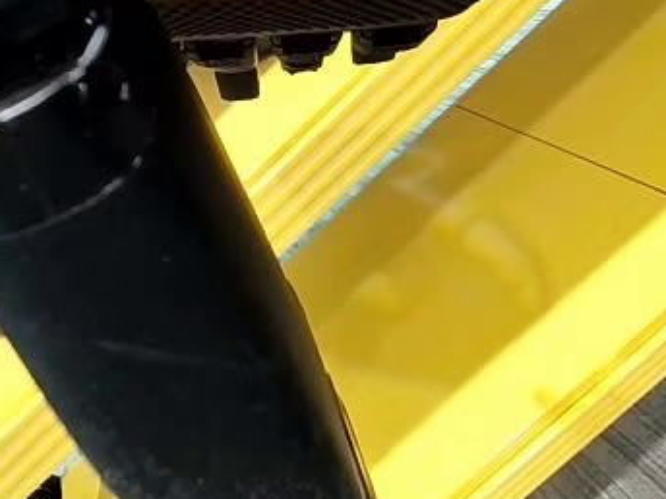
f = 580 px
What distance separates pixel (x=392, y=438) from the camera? About 61.4 cm from the camera.
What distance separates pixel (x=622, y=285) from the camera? About 57.7 cm from the camera.
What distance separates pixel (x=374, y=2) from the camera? About 7.9 cm from the camera.
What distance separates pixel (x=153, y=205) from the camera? About 6.8 cm from the camera.
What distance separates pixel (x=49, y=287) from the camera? About 6.8 cm from the camera.
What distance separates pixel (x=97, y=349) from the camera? About 7.3 cm from the camera.
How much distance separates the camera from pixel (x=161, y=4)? Maybe 7.1 cm.
